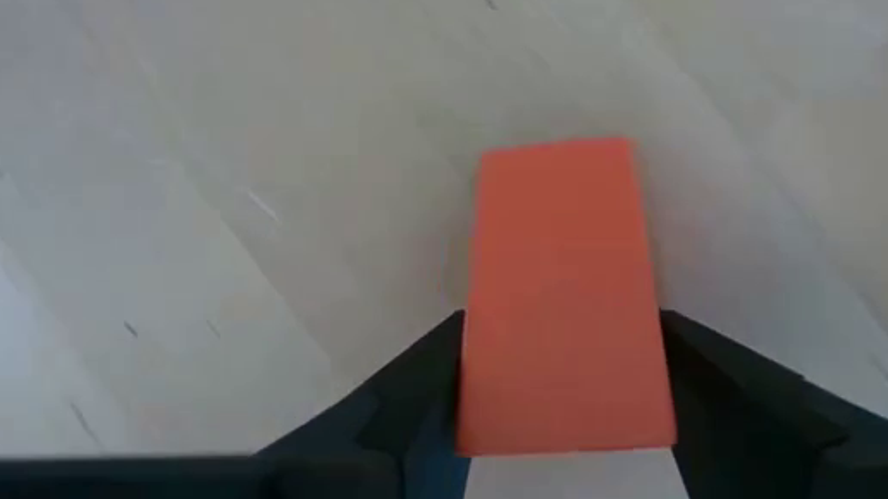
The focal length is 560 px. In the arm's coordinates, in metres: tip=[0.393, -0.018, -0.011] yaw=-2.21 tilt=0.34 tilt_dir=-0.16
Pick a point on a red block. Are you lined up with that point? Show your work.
Red block: at (568, 281)
Spot straight below the gripper: (579, 337)
Gap right in the image ~ 0.000 m
Gap up in the image ~ 0.014 m
Image right, in the arm's axes = (cos(yaw), sin(yaw)) = (cos(-2.21), sin(-2.21)) = (-0.597, -0.803)
Image up, in the arm's axes = (-sin(yaw), cos(yaw)) = (0.803, -0.597)
Move = gap right * image right + gap up * image up = 0.000 * (-0.597, -0.803) + 0.014 * (0.803, -0.597) = (0.011, -0.008) m
Goal = tip + move = (0.393, -0.018) + (0.011, -0.008) = (0.404, -0.026) m
Distance to move = sqrt(0.011**2 + (-0.008)**2) = 0.014 m
Lined up (within 0.02 m)? 0.014 < 0.02, so yes
